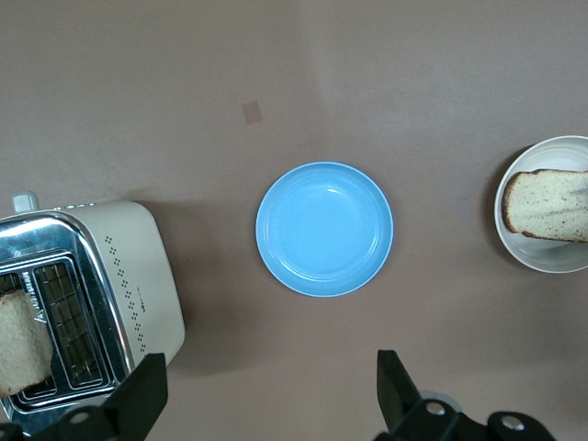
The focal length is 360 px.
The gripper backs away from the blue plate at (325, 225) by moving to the left.
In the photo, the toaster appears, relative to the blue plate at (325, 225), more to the left.
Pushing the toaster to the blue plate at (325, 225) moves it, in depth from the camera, farther
